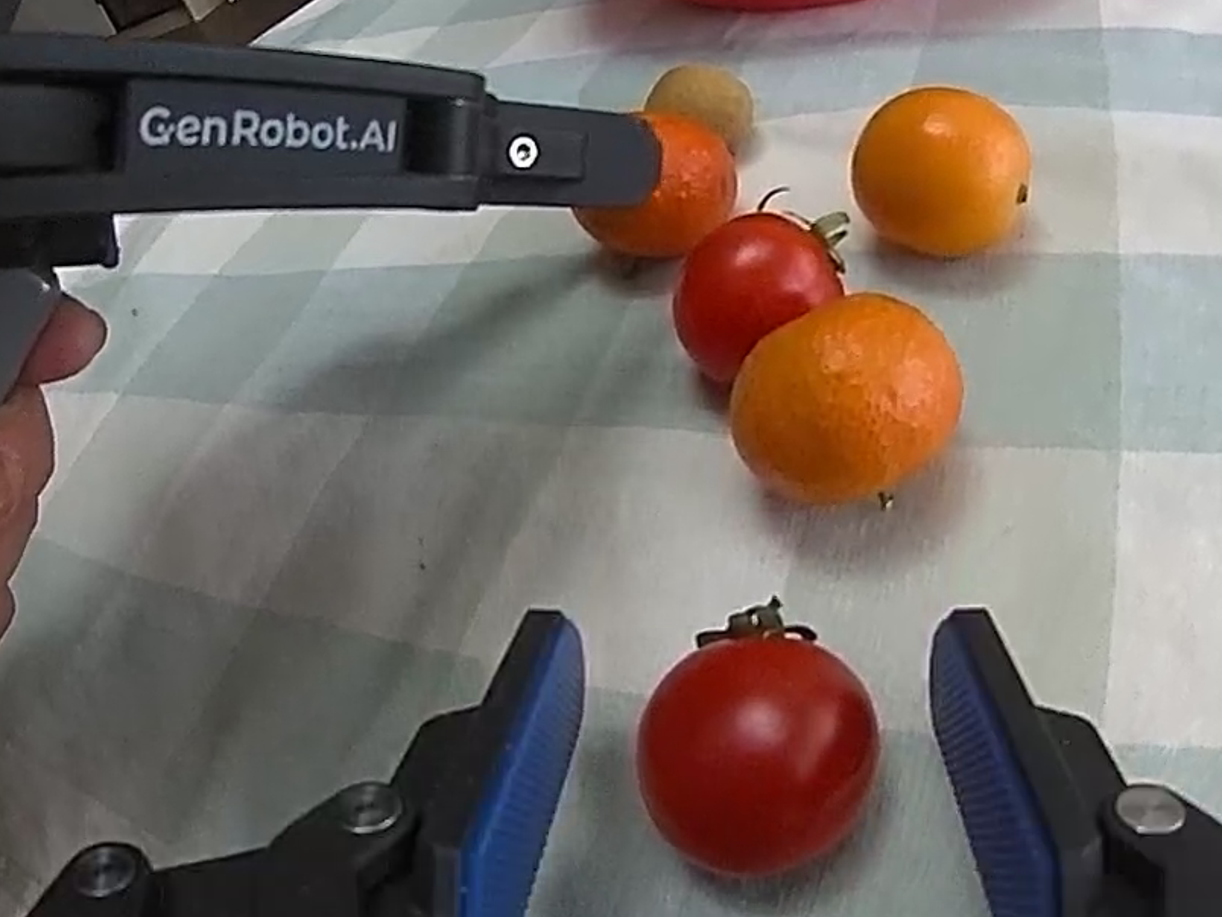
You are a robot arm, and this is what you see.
### If this photo were flipped vertically, which side would the glossy round orange seen at (845, 402) be on, right or left?
Right

### Printing this photo line by line beginning at the top, would the glossy round orange seen at (845, 402) start printing later than the tomato seen at (762, 745)?
No

